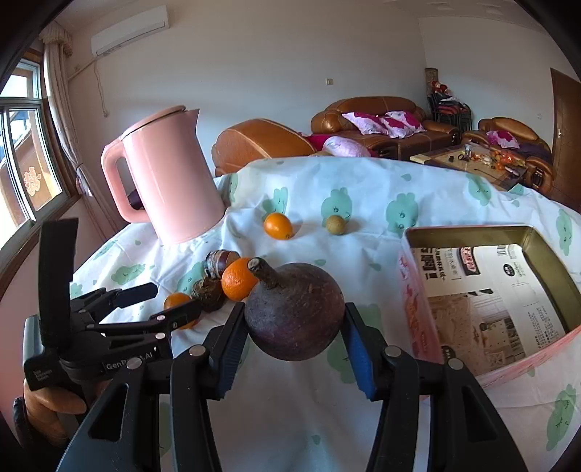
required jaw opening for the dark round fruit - 46mm
